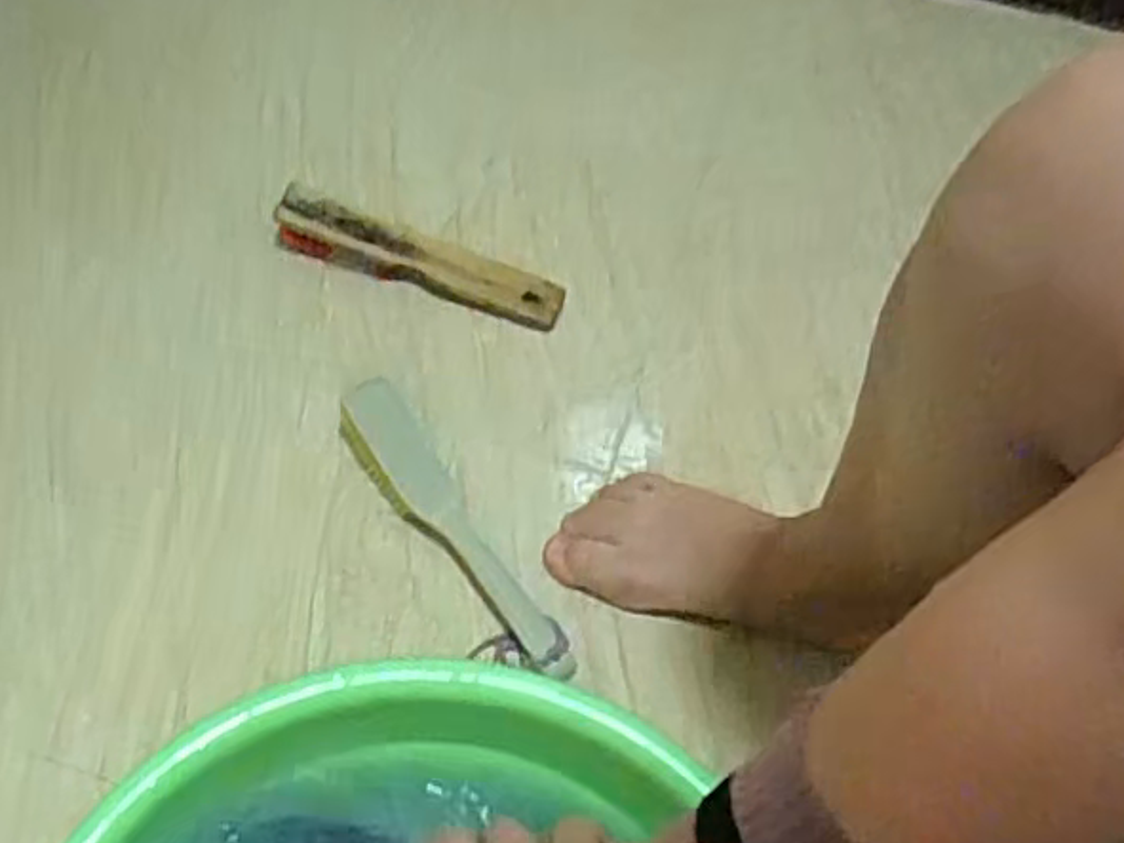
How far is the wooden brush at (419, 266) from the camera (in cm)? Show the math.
Edges: (275, 210), (558, 318)
Physical size parallel to the image plane ≈ 22.0 cm
Size in pixels = √((558 − 275)² + (318 − 210)²) = 303 px
Focal length ≈ 1120 px
Depth = focal length × physical size ÷ size in pixels = 1120 × 22.0 ÷ 303 = 81.3 cm
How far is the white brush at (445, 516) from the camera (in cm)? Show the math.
Edges: (359, 382), (561, 680)
Physical size parallel to the image plane ≈ 22.8 cm
Size in pixels = √((561 − 359)² + (680 − 382)²) = 360 px
Depth = focal length × physical size ÷ size in pixels = 1120 × 22.8 ÷ 360 = 70.9 cm
